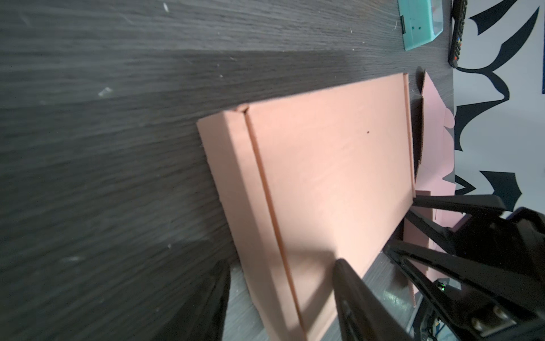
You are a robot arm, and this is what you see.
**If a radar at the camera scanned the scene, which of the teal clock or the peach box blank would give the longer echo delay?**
The teal clock.

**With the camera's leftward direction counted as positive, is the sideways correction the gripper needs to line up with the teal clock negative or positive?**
Negative.

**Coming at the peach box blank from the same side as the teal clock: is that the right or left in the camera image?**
Right.

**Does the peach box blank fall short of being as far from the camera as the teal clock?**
Yes.

